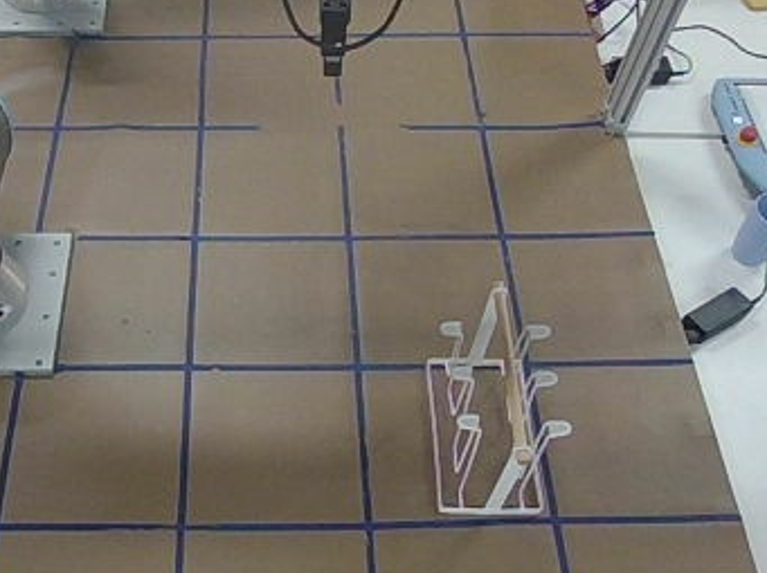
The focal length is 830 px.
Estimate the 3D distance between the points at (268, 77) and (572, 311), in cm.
68.5
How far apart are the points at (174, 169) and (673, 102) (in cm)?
94.7
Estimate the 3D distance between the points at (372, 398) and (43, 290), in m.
0.509
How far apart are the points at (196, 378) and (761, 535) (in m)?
0.803
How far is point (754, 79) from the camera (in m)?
1.546
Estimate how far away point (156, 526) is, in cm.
106.0
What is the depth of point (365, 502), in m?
1.076
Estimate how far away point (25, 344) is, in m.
1.185
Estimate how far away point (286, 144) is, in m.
1.397
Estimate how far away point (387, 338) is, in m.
1.203
